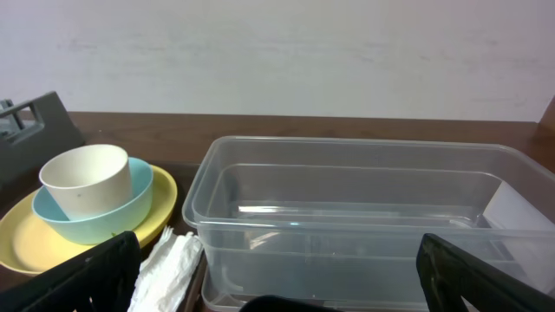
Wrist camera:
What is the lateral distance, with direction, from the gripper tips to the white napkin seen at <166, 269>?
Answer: left: 98 millimeters
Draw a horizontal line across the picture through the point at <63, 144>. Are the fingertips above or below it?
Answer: below
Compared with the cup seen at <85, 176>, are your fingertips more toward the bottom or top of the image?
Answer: bottom
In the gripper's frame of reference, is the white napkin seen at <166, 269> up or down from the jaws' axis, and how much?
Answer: down: 127 millimeters
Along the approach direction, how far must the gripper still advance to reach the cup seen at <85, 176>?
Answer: around 211 millimeters
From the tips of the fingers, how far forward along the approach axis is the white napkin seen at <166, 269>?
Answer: around 113 millimeters
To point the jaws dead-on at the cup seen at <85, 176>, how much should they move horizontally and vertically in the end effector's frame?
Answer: left: 221 millimeters / down: 86 millimeters
